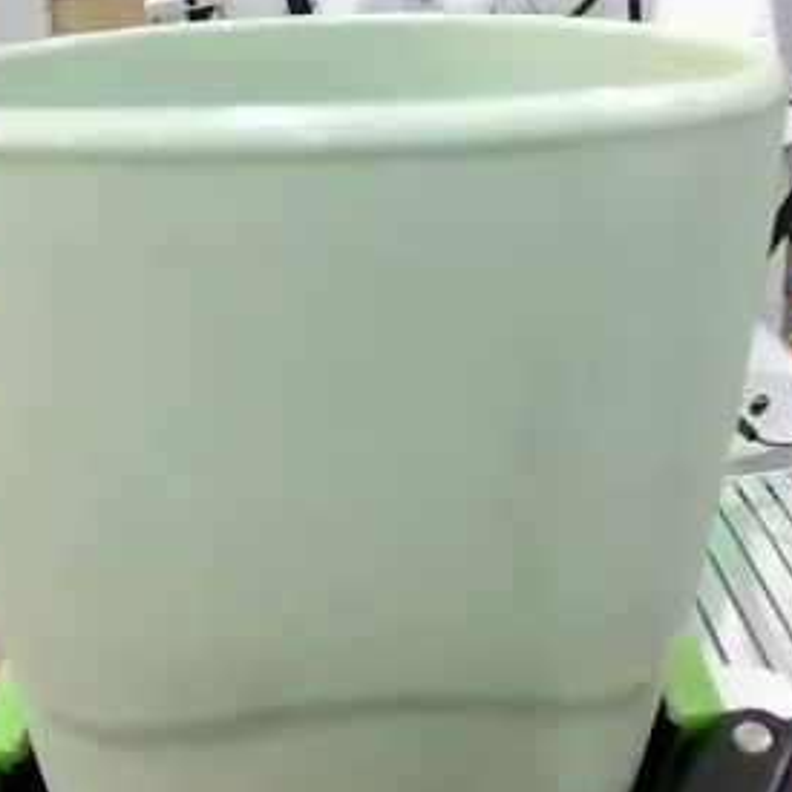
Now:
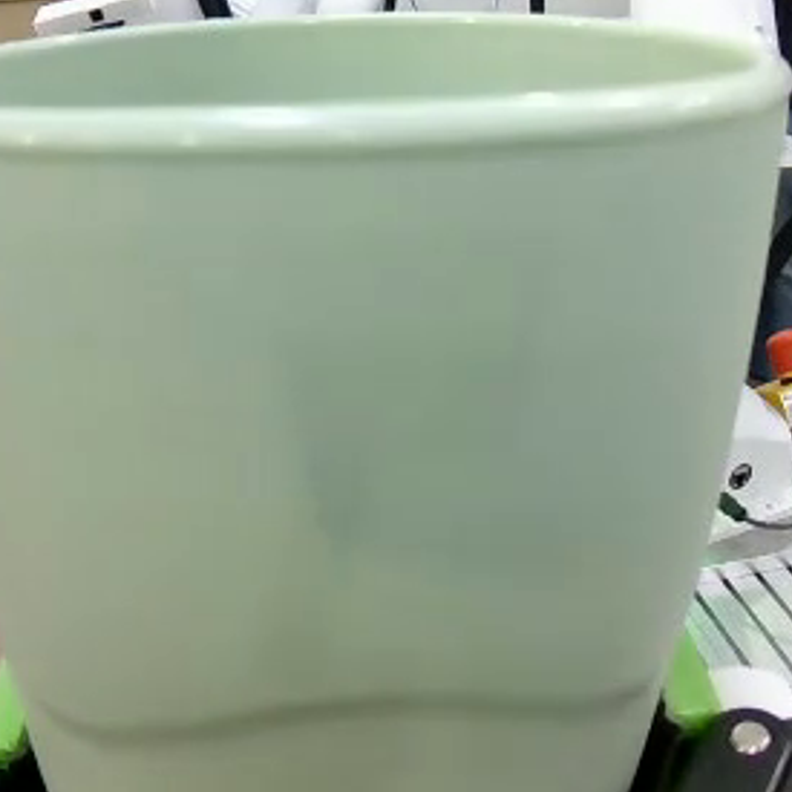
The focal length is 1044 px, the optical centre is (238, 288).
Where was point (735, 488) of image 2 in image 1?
[753, 415]
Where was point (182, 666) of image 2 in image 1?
moved
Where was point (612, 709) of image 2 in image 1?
on the gripper
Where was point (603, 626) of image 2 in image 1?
on the gripper
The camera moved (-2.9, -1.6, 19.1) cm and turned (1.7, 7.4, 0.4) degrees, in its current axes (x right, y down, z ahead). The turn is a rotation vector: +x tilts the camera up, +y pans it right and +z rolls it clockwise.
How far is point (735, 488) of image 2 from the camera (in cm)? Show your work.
Match in image 1: (753, 415)
Lens distortion: too large to triangulate
Estimated depth: about 76.3 cm
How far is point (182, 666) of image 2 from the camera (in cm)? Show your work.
Match in image 1: it moved, so can't triangulate
Estimated depth: about 7.7 cm
